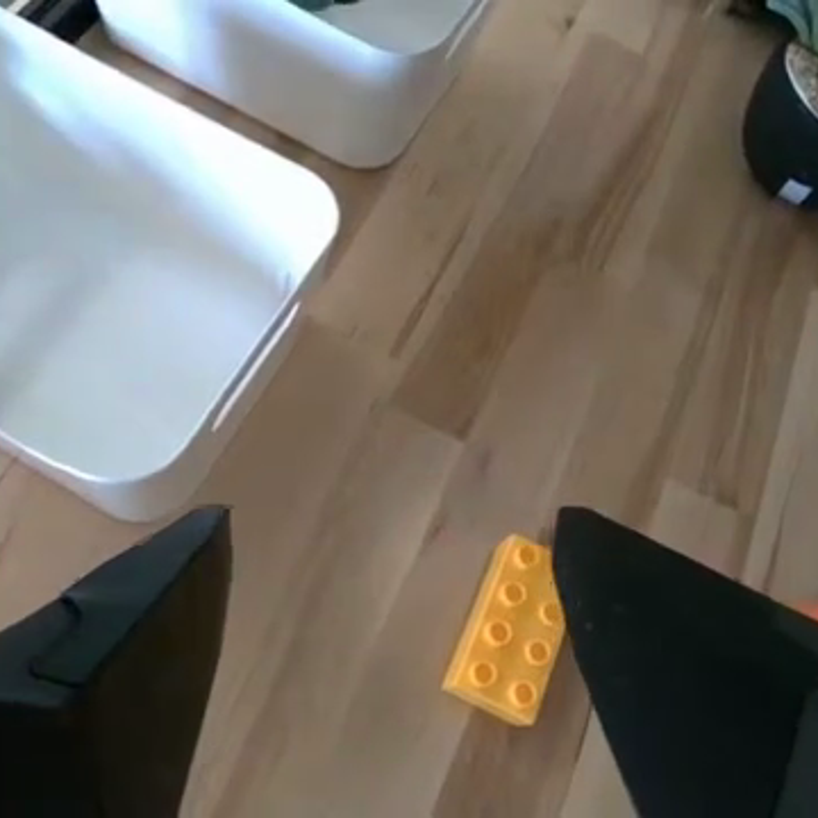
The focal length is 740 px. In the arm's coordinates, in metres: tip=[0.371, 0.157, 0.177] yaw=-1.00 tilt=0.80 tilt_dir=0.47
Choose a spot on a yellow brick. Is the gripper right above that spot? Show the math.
Yellow brick: at (510, 630)
Spot straight below the gripper: (317, 679)
Offset right in the image ≈ 0.069 m
Offset up in the image ≈ 0.016 m
Image right, in the arm's axes = (cos(yaw), sin(yaw)) = (cos(-1.00), sin(-1.00)) = (0.540, -0.841)
Image up, in the arm's axes = (-sin(yaw), cos(yaw)) = (0.841, 0.540)
Move = offset right * image right + offset up * image up = 0.069 * (0.540, -0.841) + 0.016 * (0.841, 0.540) = (0.051, -0.049) m
New position = tip + move = (0.371, 0.157) + (0.051, -0.049) = (0.422, 0.108) m
Distance to move = sqrt(0.051^2 + (-0.049)^2) = 0.071 m
Lined up (within 0.02 m)? 0.071 >= 0.02, so no
